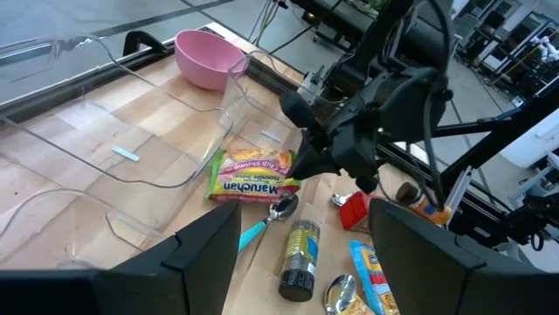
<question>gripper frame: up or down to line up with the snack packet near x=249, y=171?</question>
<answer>down</answer>
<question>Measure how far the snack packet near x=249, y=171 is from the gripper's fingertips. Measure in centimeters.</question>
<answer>32.9 centimeters</answer>
